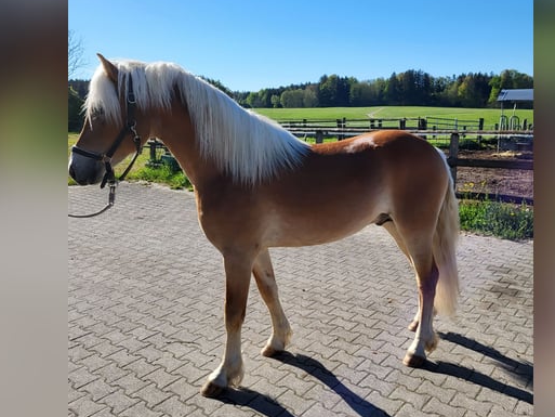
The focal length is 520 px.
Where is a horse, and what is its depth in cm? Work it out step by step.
Position in the image: (276, 193)
Edges: (84, 105), (458, 274)
Size in the image = √((458 - 84)² + (274 - 105)²) = 410 px
Physical size ≈ 228.0 cm
Depth = focal length · physical size / size in the image = 520 · 228.0 / 410 = 289.2 cm
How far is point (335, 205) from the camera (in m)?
2.953
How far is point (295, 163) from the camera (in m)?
2.933
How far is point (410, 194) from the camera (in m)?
3.077
